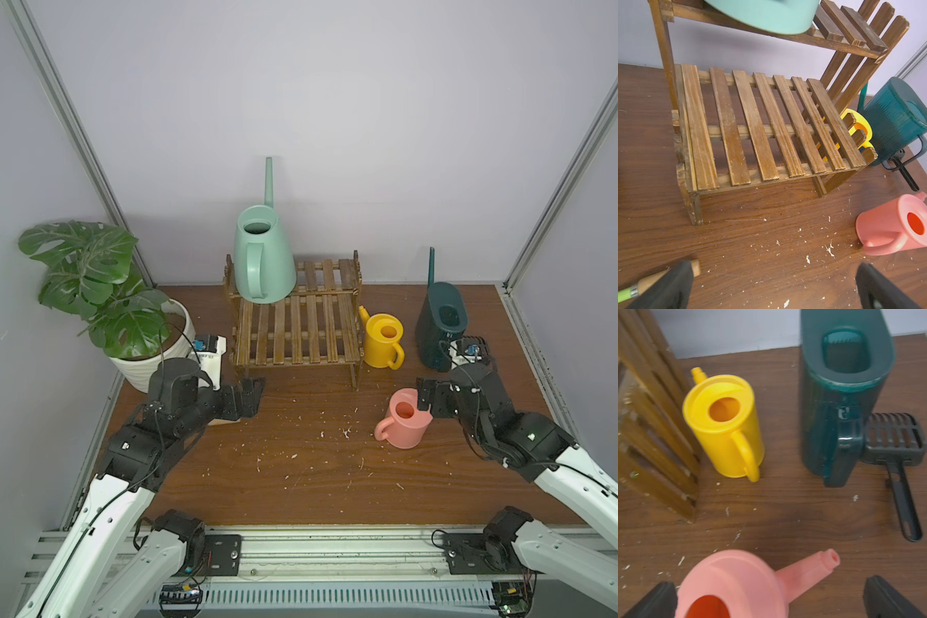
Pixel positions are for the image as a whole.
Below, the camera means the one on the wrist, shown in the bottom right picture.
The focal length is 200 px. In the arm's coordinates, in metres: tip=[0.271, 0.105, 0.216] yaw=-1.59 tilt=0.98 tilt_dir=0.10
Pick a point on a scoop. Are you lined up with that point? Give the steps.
Scoop: pixel (892, 454)
Spot straight below the gripper: (780, 592)
Gap right in the picture ≈ 0.159 m
Gap up in the picture ≈ 0.169 m
Picture right, in the arm's axes = (cos(yaw), sin(yaw)) = (cos(-1.59), sin(-1.59)) = (-0.019, -1.000)
Picture up, in the arm's axes = (-sin(yaw), cos(yaw)) = (1.000, -0.019)
Move = gap right × picture right + gap up × picture up = 0.159 × (-0.019, -1.000) + 0.169 × (1.000, -0.019) = (0.166, -0.162) m
New position = tip + move = (0.271, 0.105) + (0.166, -0.162) = (0.437, -0.057) m
Distance to move = √(0.166² + (-0.162)²) = 0.232 m
Lined up (within 0.02 m)? 0.232 ≥ 0.02, so no
